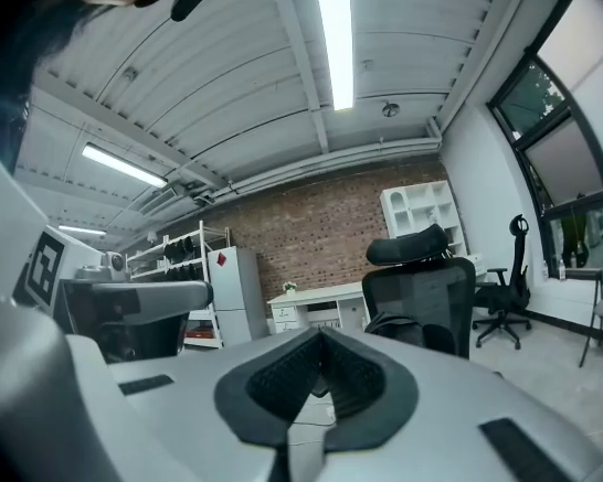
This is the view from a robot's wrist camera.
point [305, 236] or the chair seen at [422, 286] in front	chair seen at [422, 286]
the bag seen at [397, 323] or point [400, 245] in front	bag seen at [397, 323]
point [180, 267] or point [218, 177] in front	point [180, 267]
point [194, 135] or point [281, 205] in front	point [194, 135]
measured distance the bag seen at [397, 323] to the chair seen at [422, 286] (meters)	0.21
point [440, 135] camera range (meters)	1.66
